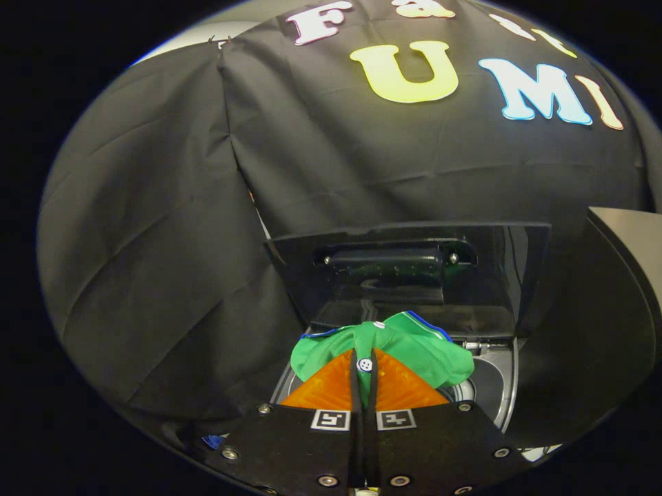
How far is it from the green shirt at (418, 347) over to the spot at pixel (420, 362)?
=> Around 0.5 in
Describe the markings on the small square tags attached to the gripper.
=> They have blocky black-and-white patterns, like fiducial markers.
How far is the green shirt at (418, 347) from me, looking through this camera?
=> Around 5.0 in
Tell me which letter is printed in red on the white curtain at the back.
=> The curtain at the back is black rather than white, and its letters are in pastel colours such as yellow, blue and pink.
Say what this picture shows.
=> A gripper with orange fingers holds a green piece of fabric with blue trim over an open-lidded machine, in front of a black cloth decorated with colourful letters.
